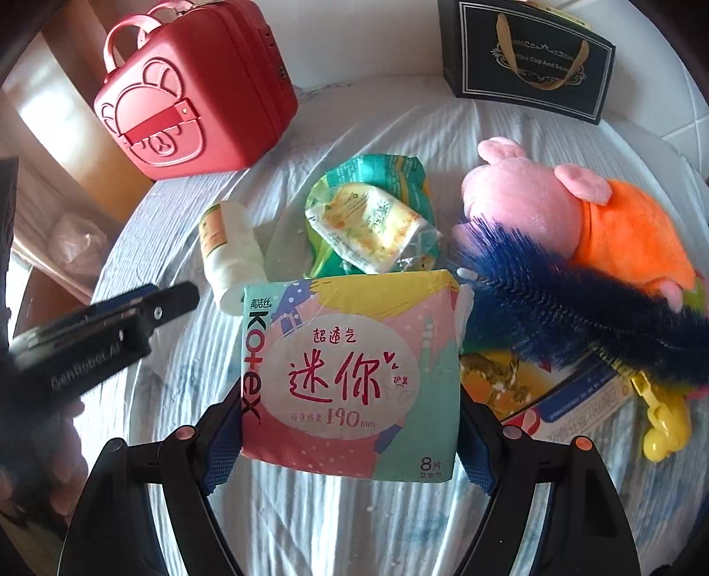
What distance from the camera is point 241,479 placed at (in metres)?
0.163

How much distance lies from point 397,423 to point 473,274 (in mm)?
86

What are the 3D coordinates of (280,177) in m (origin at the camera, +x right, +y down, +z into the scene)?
(-0.081, -0.145, 0.285)

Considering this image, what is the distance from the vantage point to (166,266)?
271 mm

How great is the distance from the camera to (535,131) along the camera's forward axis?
246mm

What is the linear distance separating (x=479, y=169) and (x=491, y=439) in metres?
0.158

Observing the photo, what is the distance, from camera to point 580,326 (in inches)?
4.52

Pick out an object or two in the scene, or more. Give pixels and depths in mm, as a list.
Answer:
- wrinkled white sheet (310, 523): 141 mm
- Kotex pack (350, 377): 84 mm

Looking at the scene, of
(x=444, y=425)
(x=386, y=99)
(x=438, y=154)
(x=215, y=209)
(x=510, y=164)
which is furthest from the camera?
(x=386, y=99)

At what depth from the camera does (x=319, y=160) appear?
11.16 inches

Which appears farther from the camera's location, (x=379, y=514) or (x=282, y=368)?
(x=379, y=514)

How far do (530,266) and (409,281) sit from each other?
8.1 centimetres

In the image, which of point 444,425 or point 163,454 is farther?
point 444,425

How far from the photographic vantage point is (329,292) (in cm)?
9.2

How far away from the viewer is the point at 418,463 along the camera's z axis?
2.96 inches

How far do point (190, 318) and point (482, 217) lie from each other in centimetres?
25.7

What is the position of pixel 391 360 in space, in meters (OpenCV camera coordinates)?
(0.012, 0.018, 0.083)

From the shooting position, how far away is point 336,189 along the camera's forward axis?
194 mm
